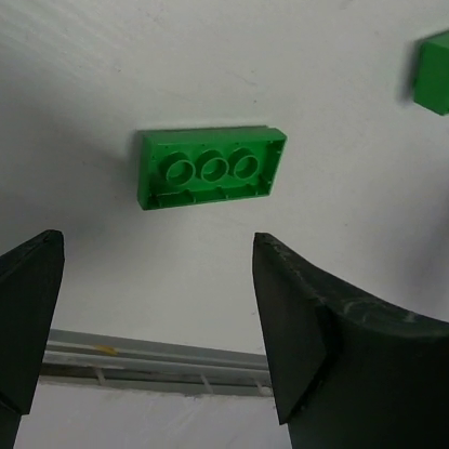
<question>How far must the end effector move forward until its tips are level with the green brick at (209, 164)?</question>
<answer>1.8 in.</answer>
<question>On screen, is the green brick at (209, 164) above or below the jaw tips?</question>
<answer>Above.</answer>
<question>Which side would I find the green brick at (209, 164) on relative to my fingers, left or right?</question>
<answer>Right.</answer>
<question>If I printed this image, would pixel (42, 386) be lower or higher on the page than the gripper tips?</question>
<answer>Lower.</answer>
